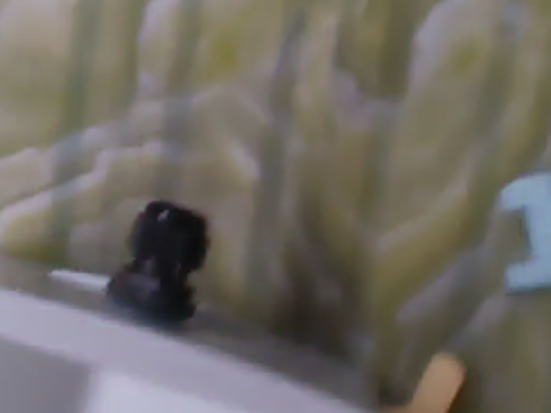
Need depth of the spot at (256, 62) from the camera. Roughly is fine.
0.39 meters

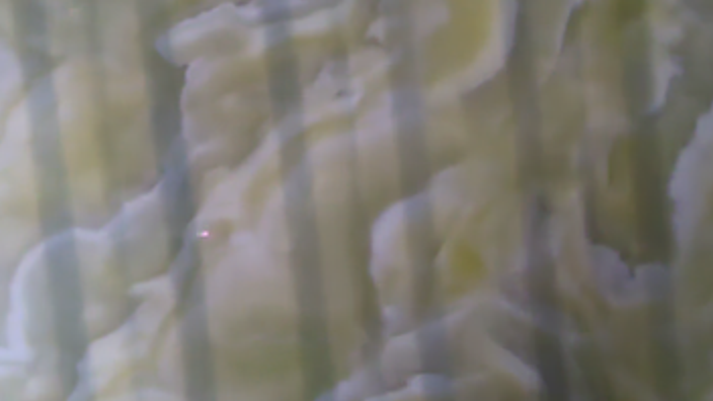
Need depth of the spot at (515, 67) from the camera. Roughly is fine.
0.31 meters

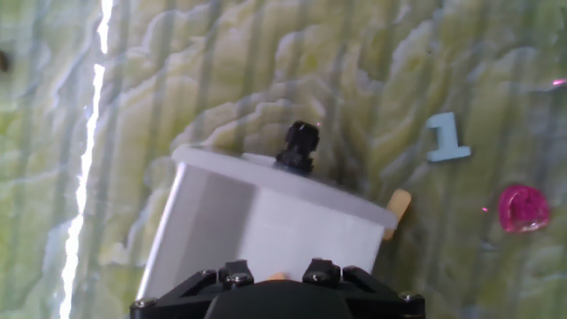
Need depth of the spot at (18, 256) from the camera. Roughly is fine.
0.39 meters

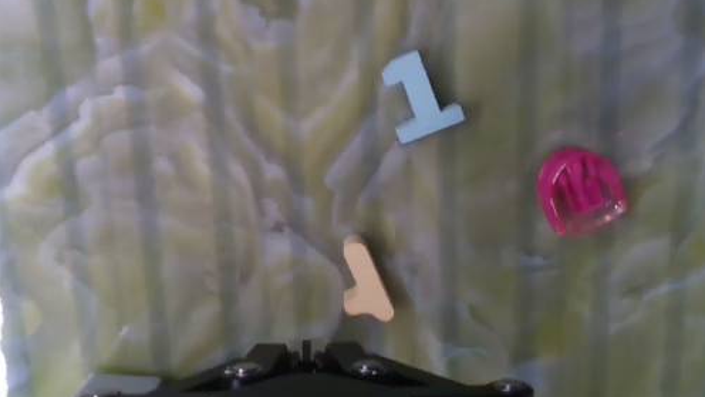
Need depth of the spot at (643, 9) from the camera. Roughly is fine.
0.31 meters

